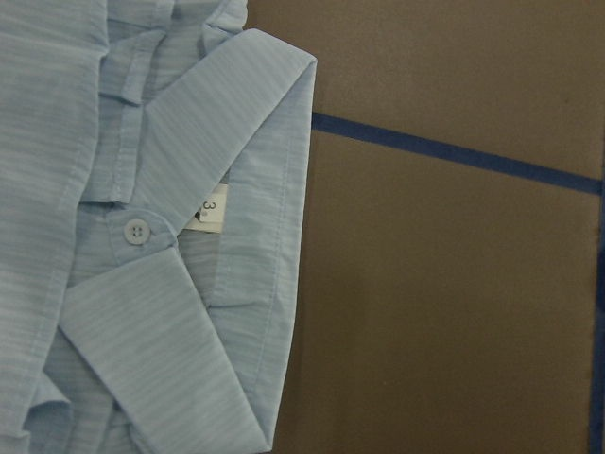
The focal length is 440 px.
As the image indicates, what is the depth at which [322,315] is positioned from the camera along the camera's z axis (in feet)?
0.739

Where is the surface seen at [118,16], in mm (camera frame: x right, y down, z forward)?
(-95, -108, 225)

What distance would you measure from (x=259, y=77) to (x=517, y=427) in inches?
9.25

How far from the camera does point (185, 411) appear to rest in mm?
203

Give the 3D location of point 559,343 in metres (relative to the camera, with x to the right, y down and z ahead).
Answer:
(0.146, 0.068, 0.249)

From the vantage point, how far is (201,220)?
0.716ft

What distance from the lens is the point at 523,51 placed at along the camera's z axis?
27.2cm

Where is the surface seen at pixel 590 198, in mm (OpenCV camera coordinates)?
(175, -17, 267)

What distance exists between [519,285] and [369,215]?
0.097 m

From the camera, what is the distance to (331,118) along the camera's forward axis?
0.789ft

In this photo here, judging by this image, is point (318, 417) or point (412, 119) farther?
point (412, 119)

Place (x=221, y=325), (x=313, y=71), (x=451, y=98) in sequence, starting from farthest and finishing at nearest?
1. (x=451, y=98)
2. (x=313, y=71)
3. (x=221, y=325)

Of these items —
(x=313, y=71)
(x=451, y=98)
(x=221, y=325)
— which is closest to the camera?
(x=221, y=325)

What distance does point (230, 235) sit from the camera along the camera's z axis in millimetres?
220

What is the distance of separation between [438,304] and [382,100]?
117 millimetres

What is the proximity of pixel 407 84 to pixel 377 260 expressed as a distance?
0.340 ft

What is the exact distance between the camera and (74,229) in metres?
0.206

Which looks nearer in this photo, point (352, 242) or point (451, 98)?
point (352, 242)

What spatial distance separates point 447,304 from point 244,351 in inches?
4.42

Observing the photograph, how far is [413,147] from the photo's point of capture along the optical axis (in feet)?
0.813

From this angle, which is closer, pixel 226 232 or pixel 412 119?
pixel 226 232

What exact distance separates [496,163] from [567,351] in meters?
0.115

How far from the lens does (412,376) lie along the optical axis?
0.230 meters
